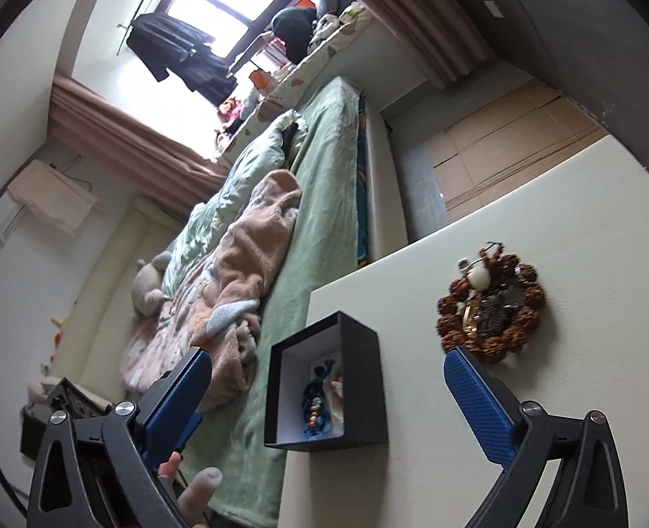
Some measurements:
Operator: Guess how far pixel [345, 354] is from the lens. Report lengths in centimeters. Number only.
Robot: 21.5
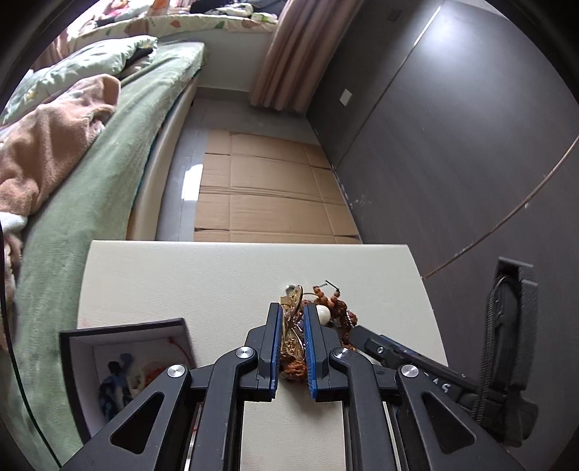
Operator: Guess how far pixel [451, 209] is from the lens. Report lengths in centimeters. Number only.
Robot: 53.4
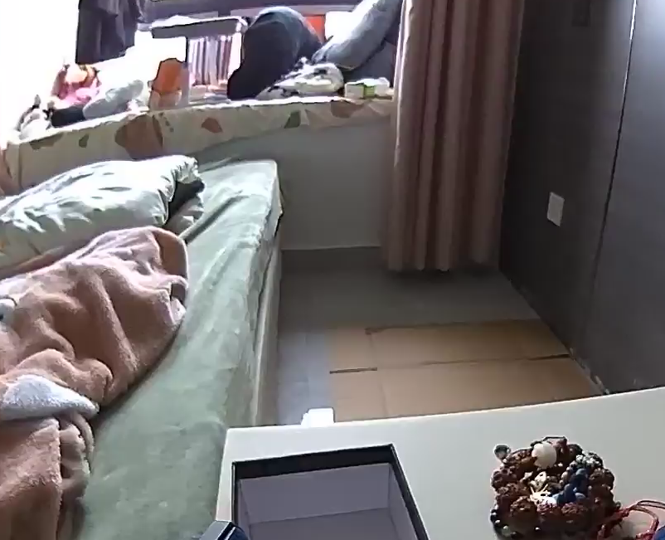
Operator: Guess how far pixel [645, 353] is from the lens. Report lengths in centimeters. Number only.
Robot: 94.9
